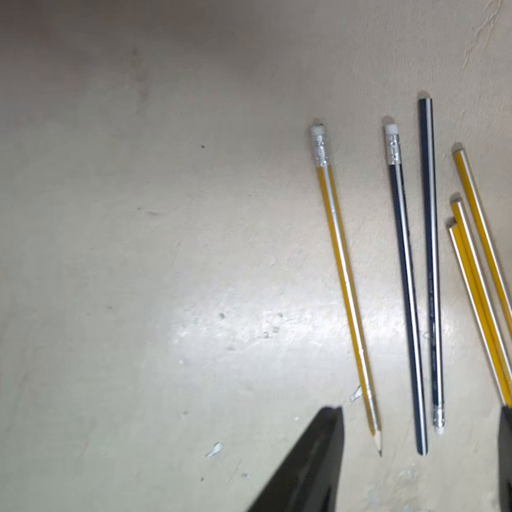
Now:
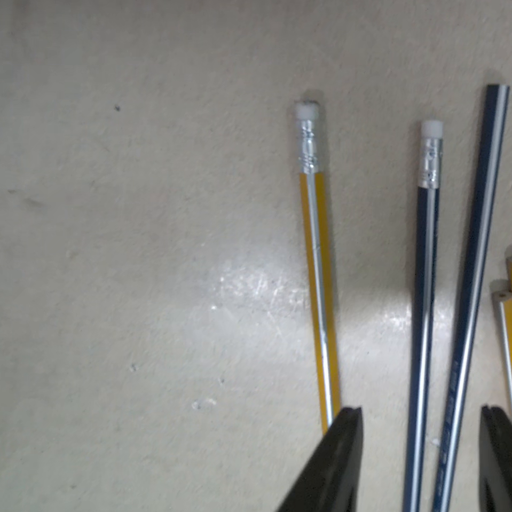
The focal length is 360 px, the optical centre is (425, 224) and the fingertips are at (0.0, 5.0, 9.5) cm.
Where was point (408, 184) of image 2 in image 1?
[383, 165]
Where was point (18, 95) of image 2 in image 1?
[142, 148]
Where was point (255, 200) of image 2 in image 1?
[291, 190]
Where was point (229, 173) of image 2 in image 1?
[273, 176]
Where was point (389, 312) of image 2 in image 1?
[383, 249]
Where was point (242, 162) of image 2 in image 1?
[280, 168]
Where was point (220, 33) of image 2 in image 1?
[260, 93]
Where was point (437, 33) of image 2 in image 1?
[386, 75]
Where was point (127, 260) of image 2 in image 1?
[214, 241]
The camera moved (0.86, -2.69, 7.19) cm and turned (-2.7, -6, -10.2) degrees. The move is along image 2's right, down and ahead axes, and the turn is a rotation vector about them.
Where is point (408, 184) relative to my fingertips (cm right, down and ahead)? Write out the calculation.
Match in image 1: (383, 165)
Lens distortion: small, but non-square pixels can throw off triangulation
Estimated depth ≈ 11.1 cm
Right of the camera = (x − centre x) × depth / focal length = (408 − 425) × 11.1 / 360 = -0.5 cm
Down from the camera = (y − centre y) × depth / focal length = (184 − 224) × 11.1 / 360 = -1.2 cm
From the fingertips = (right, down, depth) − fingertips = (-0.5, -1.2, 11.1) − (0.0, 5.0, 9.5) = (-0.5, -6.2, 1.6) cm
Is that point where the fingertips would close? no
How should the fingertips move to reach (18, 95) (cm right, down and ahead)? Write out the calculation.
Match in image 1: (142, 148)
Lens distortion: small
Corrected for the turn = (142, 148) rotated by (2.7, 6, 10.2) degrees = (213, 93)
Parallax in x = 213 − 18 = 195 px
Pixels from centre = 213 − 425 = -212 px
Depth = (focal length × move right − pixels from centre × move ahead) / parallax = (360 × 0.86 − (-212) × 7.19) / 195 = (309.6 − (-1524.28)) / 195 = 1833.88 / 195 = 9.4 cm
Right of the camera ≈ -10.7 cm
Down from the camera ≈ -3.2 cm
From the fingertips = (right, down, depth) − fingertips = (-10.7, -3.2, 9.4) − (0.0, 5.0, 9.5) = (-10.7, -8.2, -0.1) cm
Is that point where the fingertips would close? no
